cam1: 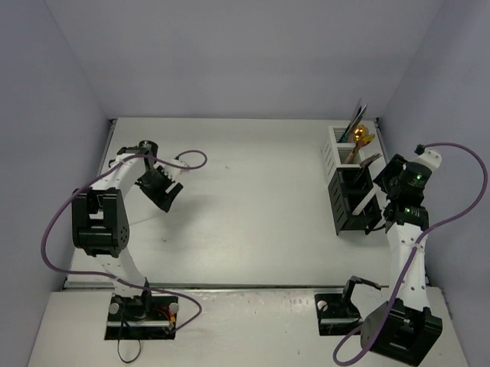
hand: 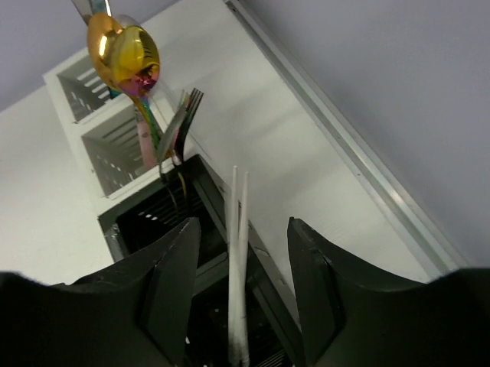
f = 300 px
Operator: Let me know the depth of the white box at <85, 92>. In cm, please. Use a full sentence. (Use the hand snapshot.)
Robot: From where the picture was taken, the white box at <85, 92> is about 35.8 cm away.
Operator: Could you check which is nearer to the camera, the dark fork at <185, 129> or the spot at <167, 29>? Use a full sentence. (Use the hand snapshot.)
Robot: Of the dark fork at <185, 129> and the spot at <167, 29>, the one in front from the camera's view is the dark fork at <185, 129>.
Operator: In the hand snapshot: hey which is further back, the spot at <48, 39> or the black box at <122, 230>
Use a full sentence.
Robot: Out of the spot at <48, 39> and the black box at <122, 230>, the one further from the camera is the spot at <48, 39>.
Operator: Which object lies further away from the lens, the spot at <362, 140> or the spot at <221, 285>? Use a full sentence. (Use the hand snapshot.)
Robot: Of the spot at <362, 140> and the spot at <221, 285>, the one sitting further away is the spot at <362, 140>.
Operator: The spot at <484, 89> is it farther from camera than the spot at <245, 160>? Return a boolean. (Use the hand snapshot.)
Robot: False
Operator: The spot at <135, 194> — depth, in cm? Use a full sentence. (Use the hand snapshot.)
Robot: Looking through the camera, the spot at <135, 194> is about 26.3 cm away.
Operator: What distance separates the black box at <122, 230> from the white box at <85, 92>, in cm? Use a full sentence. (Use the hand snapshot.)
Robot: Between the black box at <122, 230> and the white box at <85, 92>, the distance is 19.8 cm.
